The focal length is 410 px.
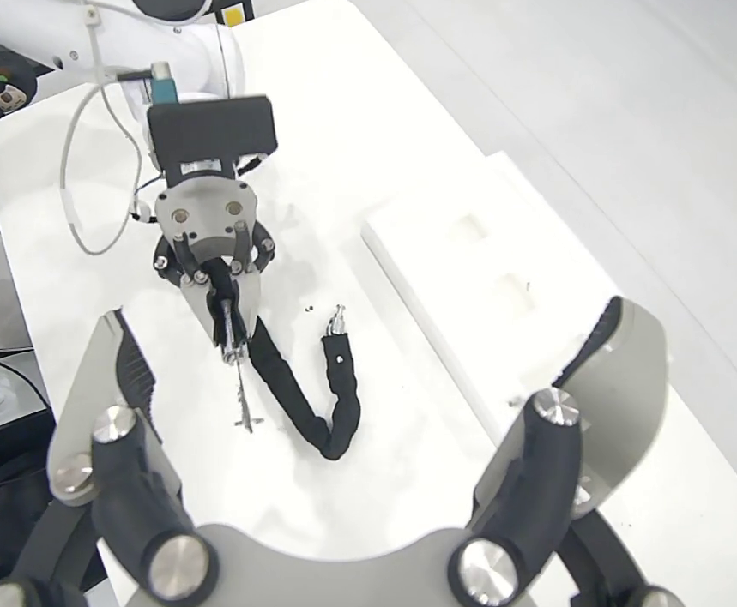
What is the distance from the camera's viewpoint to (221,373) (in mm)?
438

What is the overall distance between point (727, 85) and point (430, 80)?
45.20 inches

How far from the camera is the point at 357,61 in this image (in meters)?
0.59

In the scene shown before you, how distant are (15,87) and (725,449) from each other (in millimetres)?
1772

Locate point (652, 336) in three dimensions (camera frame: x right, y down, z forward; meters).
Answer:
(0.061, 0.007, 0.089)

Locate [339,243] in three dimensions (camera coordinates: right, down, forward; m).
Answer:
(-0.039, -0.074, 0.499)

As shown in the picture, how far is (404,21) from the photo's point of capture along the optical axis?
145.8 cm

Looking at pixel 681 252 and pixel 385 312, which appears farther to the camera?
pixel 681 252

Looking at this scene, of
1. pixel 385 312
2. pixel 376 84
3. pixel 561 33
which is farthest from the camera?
pixel 561 33

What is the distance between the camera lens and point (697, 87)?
4.742 ft

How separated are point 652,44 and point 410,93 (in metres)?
1.56

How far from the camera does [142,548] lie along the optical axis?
6.3 centimetres

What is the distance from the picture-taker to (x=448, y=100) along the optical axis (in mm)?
1350

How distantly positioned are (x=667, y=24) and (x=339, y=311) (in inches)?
78.86

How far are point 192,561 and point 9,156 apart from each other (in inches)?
26.82

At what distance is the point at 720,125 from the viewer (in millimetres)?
1392

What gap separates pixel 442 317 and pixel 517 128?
115.1 centimetres

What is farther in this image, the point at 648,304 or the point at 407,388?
the point at 648,304

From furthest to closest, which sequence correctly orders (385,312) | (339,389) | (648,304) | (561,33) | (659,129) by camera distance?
(561,33), (659,129), (648,304), (385,312), (339,389)

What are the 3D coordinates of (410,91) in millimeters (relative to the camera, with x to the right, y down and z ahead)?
(58, -307, 577)

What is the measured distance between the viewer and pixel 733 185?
131.1 centimetres

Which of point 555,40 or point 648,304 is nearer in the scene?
point 648,304

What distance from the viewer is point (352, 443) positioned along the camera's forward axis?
0.43 meters
